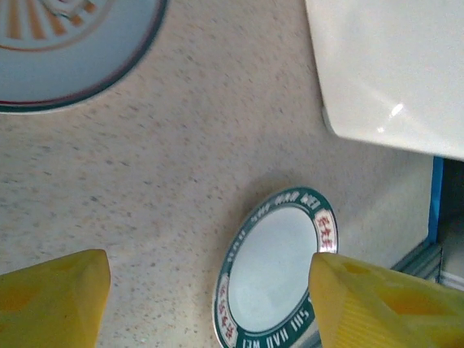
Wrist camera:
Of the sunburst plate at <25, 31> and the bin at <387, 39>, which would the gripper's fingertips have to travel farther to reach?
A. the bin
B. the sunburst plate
A

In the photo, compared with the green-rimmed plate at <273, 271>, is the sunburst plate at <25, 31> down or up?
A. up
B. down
A

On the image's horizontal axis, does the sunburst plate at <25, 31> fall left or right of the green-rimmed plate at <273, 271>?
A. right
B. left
B

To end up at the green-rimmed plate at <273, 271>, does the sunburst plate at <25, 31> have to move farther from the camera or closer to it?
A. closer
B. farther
B

